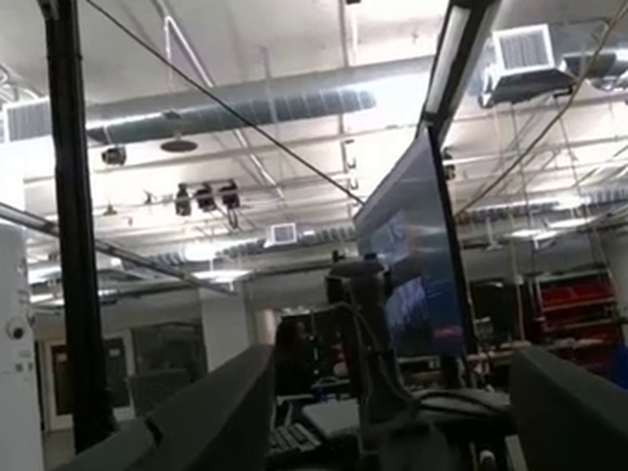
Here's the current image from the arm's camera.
Prompt: depth of the spot at pixel (133, 327)
Response: 5.02 meters

Prompt: How far does the camera sit from the spot at pixel (108, 191)?
Response: 5.23 meters

Prompt: Let me check the distance from the spot at pixel (375, 6) to the spot at pixel (519, 252).
Response: 2.79 meters

Prompt: Looking from the camera, how much further away is the spot at pixel (595, 217) than the spot at pixel (375, 6)?
Response: 1.88 meters

Prompt: For this image, determine the depth of the spot at pixel (36, 154).
Response: 3.92 meters

Prompt: Tell me the distance from the viewpoint to the spot at pixel (519, 252).
Response: 5.33 meters

Prompt: Please compute the straight-line distance between the spot at pixel (595, 217) and the spot at pixel (133, 327).
Response: 4.17 meters

